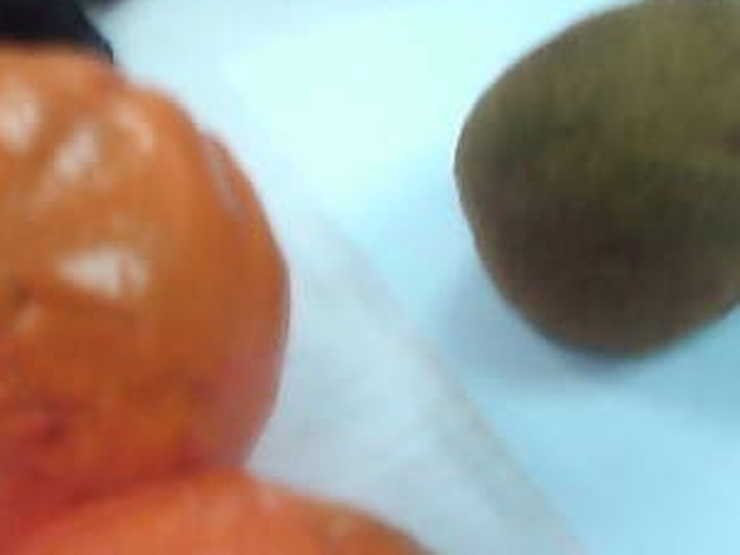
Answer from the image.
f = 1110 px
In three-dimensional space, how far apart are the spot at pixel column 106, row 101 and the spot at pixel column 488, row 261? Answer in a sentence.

That's roughly 8.2 cm.

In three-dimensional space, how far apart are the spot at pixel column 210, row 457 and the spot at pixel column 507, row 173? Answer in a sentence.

That's roughly 7.5 cm.

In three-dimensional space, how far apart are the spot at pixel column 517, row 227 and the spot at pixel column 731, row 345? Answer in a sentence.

That's roughly 5.4 cm.

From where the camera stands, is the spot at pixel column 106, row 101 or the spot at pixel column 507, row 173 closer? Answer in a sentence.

The spot at pixel column 106, row 101 is closer to the camera.

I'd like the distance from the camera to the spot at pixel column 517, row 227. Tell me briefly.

19.0 cm or so.

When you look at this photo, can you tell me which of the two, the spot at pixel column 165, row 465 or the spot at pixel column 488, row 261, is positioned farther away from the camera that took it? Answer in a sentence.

I'd go with the spot at pixel column 488, row 261.

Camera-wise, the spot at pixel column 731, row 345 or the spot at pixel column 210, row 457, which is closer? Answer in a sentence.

The spot at pixel column 210, row 457 is closest.

